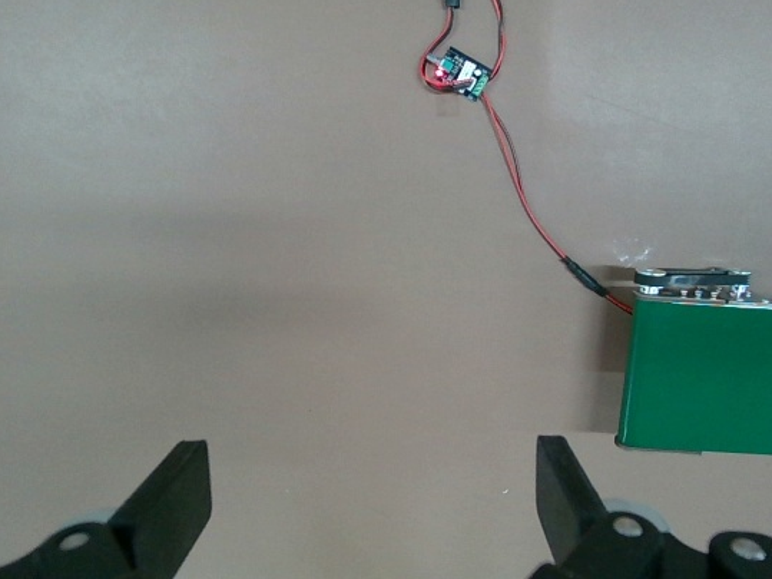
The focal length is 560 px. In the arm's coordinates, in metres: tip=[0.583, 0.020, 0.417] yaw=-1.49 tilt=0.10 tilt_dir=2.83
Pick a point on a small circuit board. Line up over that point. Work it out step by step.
Small circuit board: pixel (459, 69)
Spot straight below the gripper: (416, 228)
Error right in the picture: about 0.045 m
Error up in the picture: about 0.158 m
Picture right, in the arm's axes = (cos(yaw), sin(yaw)) = (cos(-1.49), sin(-1.49)) = (0.081, -0.997)
Picture up, in the arm's axes = (-sin(yaw), cos(yaw)) = (0.997, 0.081)
Move = error right * picture right + error up * picture up = 0.045 * (0.081, -0.997) + 0.158 * (0.997, 0.081) = (0.161, -0.032) m
Goal = tip + move = (0.583, 0.020) + (0.161, -0.032) = (0.744, -0.012) m
Length of the move = sqrt(0.161^2 + (-0.032)^2) = 0.164 m
Lined up to begin with (within 0.02 m)? 0.164 >= 0.02, so no
